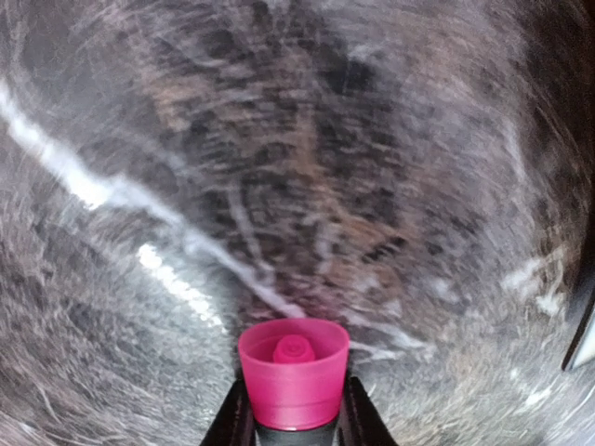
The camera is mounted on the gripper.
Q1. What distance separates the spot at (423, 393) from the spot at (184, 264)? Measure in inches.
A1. 3.9 in

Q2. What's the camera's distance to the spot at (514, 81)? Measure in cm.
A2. 5.6 cm

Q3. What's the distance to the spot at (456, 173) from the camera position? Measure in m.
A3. 0.066 m

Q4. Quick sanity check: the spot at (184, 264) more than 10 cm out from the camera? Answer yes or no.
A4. no

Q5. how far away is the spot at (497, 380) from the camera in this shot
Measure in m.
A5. 0.107 m

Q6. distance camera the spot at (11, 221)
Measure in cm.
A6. 6.5 cm

